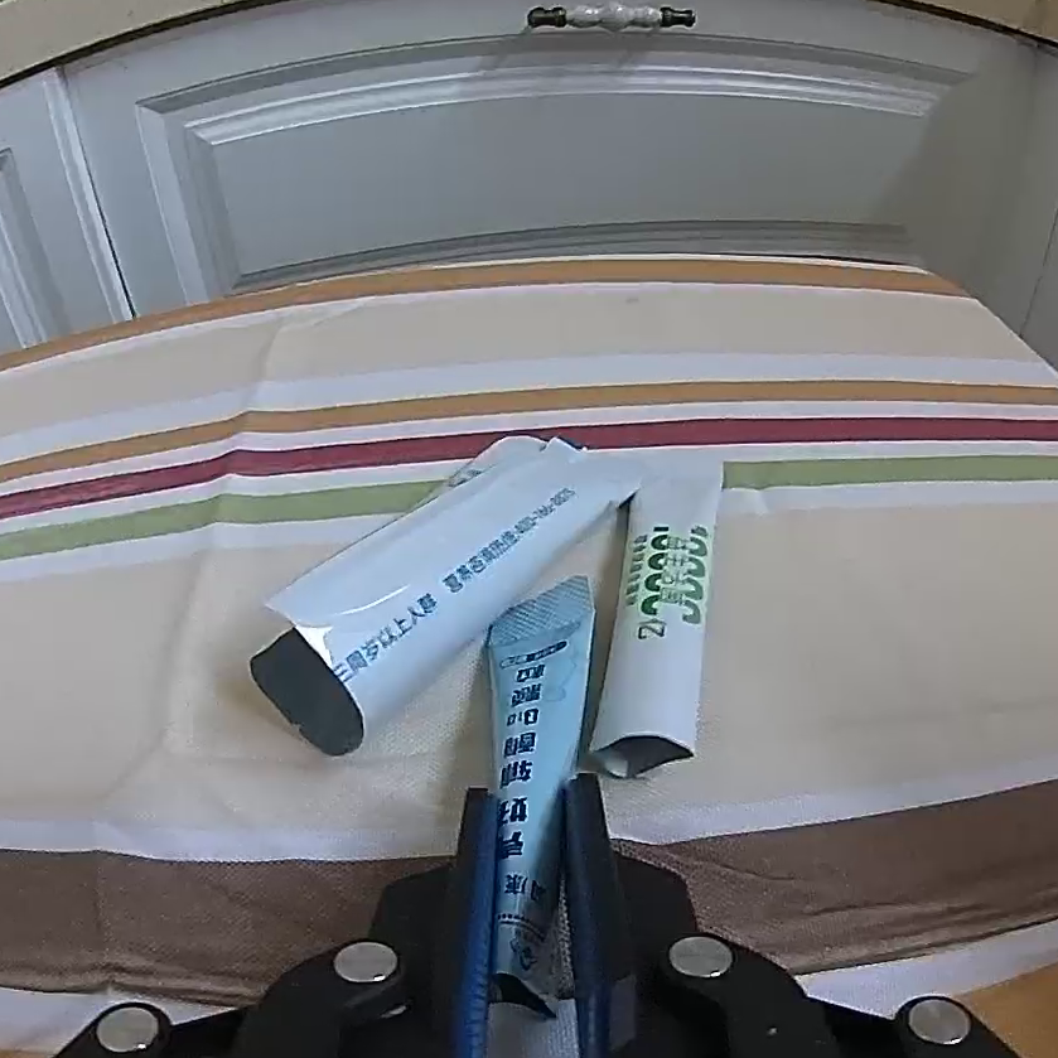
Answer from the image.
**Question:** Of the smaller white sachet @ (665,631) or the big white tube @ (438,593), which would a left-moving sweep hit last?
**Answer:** the big white tube

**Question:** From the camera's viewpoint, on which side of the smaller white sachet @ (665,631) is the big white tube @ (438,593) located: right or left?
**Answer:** left

